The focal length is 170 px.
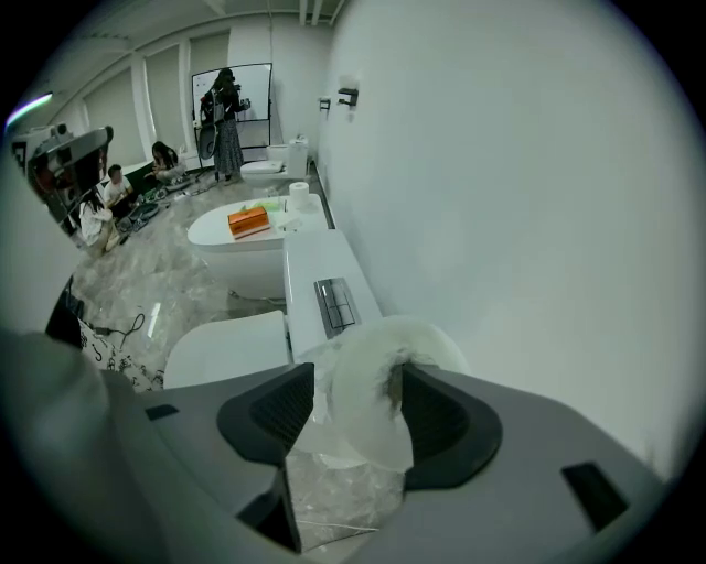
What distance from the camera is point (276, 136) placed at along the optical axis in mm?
1848

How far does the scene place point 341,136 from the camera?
102.9 cm

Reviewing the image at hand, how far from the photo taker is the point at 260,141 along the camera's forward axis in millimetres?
1846

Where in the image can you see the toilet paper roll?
(363,431)

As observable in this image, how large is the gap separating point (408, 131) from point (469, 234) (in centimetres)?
38.8

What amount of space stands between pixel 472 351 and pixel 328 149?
6.602ft

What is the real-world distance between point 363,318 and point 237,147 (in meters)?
2.648

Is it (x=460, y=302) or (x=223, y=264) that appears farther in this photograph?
(x=223, y=264)

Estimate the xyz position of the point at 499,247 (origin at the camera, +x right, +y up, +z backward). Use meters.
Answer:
(0.259, 0.062, -0.241)

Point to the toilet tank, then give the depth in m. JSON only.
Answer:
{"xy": [313, 271], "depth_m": 0.249}

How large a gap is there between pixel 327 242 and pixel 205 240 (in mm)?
602

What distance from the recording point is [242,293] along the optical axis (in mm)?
791

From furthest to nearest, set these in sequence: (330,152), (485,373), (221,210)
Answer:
(330,152), (221,210), (485,373)

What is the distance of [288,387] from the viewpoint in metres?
0.067

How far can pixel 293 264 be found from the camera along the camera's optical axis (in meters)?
0.251

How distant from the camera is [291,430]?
6.5 cm

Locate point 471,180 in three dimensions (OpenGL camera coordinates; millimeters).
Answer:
(237, 206, -267)

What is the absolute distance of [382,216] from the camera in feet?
2.049

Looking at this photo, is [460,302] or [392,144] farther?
[392,144]
